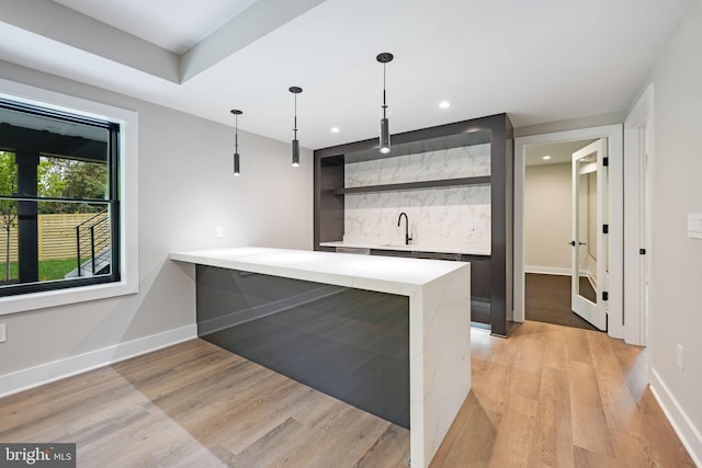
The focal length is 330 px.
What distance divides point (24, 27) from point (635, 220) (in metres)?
4.89

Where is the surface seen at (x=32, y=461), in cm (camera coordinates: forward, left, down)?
(168, 165, 118)

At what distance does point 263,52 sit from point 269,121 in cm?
144

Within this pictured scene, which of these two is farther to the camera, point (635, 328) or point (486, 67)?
point (635, 328)

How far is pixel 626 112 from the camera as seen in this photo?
3.16 meters

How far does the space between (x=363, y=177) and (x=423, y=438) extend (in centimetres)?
391

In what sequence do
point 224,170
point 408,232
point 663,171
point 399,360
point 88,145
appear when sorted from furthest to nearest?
point 408,232 > point 224,170 > point 88,145 > point 663,171 > point 399,360

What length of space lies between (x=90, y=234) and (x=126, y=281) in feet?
1.64

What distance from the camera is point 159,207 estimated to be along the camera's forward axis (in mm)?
3084

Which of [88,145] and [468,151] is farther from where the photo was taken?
[468,151]

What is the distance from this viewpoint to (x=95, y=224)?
111 inches

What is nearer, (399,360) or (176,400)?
(399,360)

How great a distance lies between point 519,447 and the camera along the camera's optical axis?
172 cm

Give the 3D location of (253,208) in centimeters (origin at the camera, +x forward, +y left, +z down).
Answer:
(399, 119, -31)

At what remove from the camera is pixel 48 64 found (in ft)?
7.48

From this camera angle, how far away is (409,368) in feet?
5.66

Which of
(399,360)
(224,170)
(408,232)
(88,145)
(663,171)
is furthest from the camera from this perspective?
(408,232)

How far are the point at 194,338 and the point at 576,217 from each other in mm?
4659

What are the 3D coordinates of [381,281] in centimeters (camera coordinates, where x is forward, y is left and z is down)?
(164, -15, 24)

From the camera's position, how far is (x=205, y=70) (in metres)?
2.39

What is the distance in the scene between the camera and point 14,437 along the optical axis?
6.02 feet

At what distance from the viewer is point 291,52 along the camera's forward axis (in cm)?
211

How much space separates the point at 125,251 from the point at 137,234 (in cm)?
18
